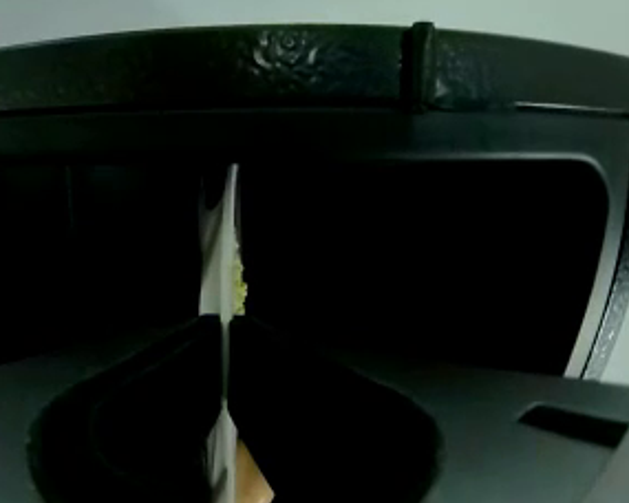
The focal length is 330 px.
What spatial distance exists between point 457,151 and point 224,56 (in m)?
0.074

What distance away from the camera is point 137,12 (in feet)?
1.413

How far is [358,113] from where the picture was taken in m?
0.090

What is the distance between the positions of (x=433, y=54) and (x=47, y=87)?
11.7cm

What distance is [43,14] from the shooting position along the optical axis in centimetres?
37.3

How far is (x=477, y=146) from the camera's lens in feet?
0.323

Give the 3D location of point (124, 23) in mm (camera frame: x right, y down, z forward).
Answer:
(-347, -424, 454)

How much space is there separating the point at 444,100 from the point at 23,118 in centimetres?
13.0

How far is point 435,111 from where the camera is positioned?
93 millimetres

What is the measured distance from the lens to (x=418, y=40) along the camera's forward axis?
0.085 meters

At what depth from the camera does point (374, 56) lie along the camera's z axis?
85mm

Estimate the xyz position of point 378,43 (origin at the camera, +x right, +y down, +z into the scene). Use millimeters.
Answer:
(21, -57, 84)

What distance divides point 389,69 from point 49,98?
0.338 ft

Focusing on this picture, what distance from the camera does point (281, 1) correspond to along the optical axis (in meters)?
0.464

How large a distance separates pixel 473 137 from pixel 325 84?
0.048 m

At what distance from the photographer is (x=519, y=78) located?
0.097 metres

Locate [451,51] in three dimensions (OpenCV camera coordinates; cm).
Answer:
(4.3, -5.5, 8.7)

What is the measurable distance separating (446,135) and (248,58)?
0.062 metres
